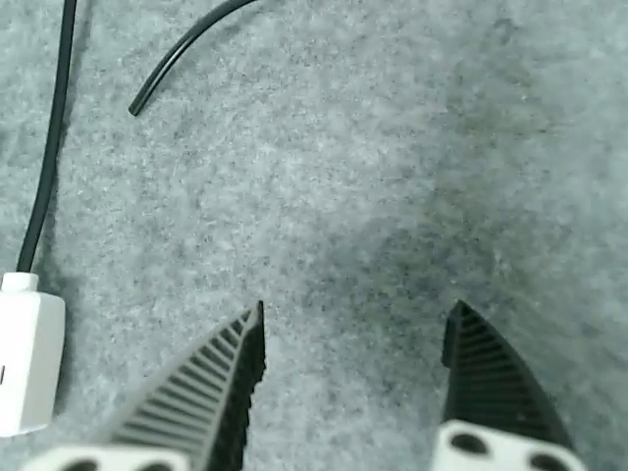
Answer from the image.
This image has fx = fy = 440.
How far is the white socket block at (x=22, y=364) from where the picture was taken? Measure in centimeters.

approx. 15.1 cm

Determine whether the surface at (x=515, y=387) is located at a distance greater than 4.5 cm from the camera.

yes

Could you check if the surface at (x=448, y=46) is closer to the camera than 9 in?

yes

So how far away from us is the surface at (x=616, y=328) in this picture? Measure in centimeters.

approx. 15.1 cm

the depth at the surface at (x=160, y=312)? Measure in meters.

approx. 0.168 m

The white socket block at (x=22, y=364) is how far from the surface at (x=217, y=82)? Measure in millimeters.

approx. 125 mm

